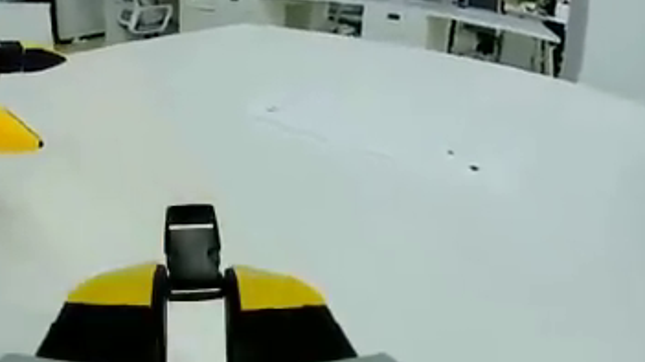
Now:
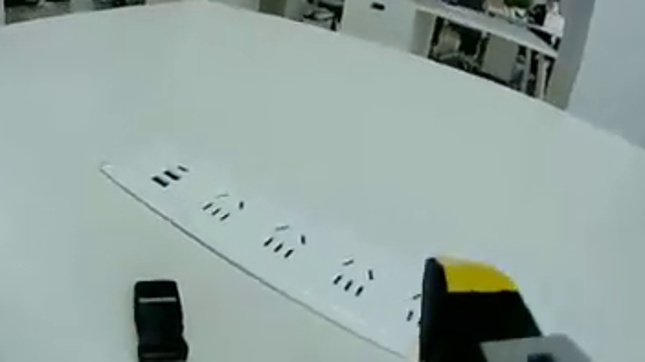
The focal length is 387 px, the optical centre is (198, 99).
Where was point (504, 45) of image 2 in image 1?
[518, 39]
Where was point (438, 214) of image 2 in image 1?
[426, 121]
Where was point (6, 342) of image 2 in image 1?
[222, 171]
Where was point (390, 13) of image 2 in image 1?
[406, 22]
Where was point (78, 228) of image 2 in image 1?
[235, 132]
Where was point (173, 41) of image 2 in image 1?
[240, 51]
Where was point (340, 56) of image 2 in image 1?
[361, 52]
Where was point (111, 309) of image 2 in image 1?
[267, 155]
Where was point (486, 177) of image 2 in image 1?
[461, 107]
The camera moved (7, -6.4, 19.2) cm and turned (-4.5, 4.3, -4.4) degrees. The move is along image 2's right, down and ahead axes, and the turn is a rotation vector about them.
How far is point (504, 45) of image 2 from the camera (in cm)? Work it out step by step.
In image 1: (518, 39)
Lens distortion: too large to triangulate
Estimated depth ≈ 322.9 cm
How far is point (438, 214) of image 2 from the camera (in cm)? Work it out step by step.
In image 1: (426, 121)
Lens distortion: too large to triangulate
Estimated depth ≈ 21.4 cm
